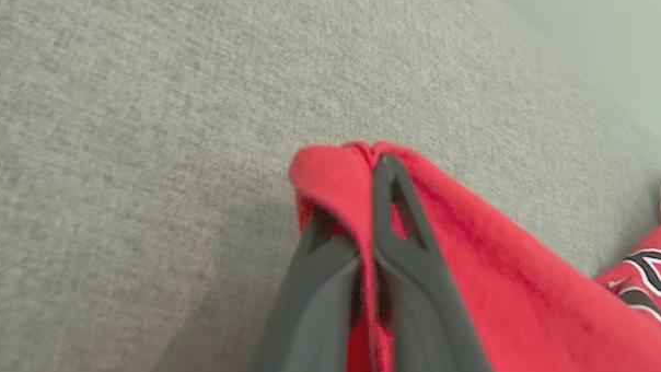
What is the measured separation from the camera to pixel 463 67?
215 millimetres

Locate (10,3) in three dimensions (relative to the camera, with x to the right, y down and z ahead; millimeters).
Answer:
(-62, -35, 102)

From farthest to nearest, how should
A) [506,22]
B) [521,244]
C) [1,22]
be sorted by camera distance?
[506,22] > [521,244] > [1,22]

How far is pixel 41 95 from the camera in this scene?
0.101 metres

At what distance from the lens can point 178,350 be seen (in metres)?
0.104

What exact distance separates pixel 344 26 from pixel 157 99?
74 mm

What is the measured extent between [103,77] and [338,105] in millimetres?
66

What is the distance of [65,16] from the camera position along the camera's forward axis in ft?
0.355

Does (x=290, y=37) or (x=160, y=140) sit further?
(x=290, y=37)

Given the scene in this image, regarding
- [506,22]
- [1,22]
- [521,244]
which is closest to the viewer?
[1,22]

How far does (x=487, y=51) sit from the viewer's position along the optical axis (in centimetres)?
23.7

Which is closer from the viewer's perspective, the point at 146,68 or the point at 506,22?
the point at 146,68

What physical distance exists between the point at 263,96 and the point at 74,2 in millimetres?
47

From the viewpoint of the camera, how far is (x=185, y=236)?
0.365ft

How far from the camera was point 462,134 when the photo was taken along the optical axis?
196 mm

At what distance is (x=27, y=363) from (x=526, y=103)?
0.221 meters

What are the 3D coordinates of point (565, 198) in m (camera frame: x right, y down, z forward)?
(0.106, 0.005, 0.238)

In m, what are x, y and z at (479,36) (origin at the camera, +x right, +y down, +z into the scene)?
(0.069, -0.069, 0.239)

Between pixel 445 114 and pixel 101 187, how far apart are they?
12.7 centimetres

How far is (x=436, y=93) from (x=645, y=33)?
0.602 meters

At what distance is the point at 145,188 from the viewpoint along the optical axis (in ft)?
0.357

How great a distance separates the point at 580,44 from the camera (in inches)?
26.50
